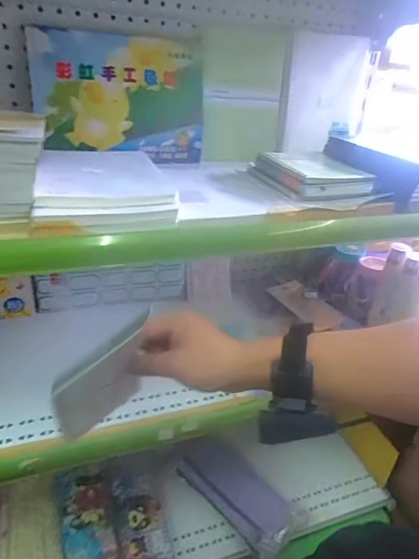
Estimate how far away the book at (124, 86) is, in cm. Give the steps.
Edge pixels: (30, 92), (202, 92)
Real span ≈ 26.8 cm
Span in pixels = 202 − 30 = 172 px
Focal length ≈ 410 px
Distance = focal length × real span ÷ span in pixels = 410 × 26.8 ÷ 172 = 63.9 cm
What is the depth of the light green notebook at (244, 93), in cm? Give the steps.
Edge pixels: (245, 29), (244, 161)
Real span ≈ 23.2 cm
Span in pixels = √((245 − 244)² + (161 − 29)²) = 132 px
Distance = focal length × real span ÷ span in pixels = 410 × 23.2 ÷ 132 = 72.1 cm
